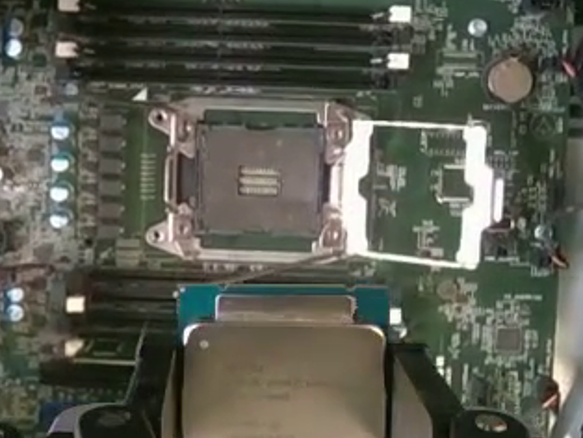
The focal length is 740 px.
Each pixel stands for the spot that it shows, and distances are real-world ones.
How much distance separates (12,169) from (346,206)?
0.16 m

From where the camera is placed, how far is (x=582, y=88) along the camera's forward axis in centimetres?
36.4

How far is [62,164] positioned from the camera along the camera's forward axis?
329 millimetres

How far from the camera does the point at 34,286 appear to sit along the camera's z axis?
1.131ft

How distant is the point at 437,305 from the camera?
0.36m

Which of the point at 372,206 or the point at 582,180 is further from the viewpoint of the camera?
the point at 582,180

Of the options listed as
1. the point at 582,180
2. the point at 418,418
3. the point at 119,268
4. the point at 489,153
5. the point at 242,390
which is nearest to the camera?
the point at 418,418

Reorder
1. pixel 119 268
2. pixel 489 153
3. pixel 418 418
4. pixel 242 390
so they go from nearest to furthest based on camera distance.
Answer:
pixel 418 418, pixel 242 390, pixel 489 153, pixel 119 268

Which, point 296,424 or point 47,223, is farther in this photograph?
point 47,223

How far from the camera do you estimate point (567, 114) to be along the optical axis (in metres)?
0.35

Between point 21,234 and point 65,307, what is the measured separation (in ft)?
0.14

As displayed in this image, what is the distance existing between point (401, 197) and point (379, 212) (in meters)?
0.01

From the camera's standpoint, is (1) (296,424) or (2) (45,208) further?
(2) (45,208)

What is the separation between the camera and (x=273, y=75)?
33.7cm

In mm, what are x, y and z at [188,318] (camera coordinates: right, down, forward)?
(-23, 22, 164)

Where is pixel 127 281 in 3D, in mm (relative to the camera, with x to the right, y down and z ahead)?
(-77, 29, 342)

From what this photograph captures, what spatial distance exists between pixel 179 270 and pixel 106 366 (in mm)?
56

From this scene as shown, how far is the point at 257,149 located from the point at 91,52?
0.09 metres

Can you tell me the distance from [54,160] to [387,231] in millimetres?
158

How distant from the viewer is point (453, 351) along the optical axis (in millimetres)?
367

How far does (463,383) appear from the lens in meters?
0.37

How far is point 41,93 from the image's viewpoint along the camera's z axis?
13.02 inches

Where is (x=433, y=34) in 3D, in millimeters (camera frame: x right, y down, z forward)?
(66, -86, 341)
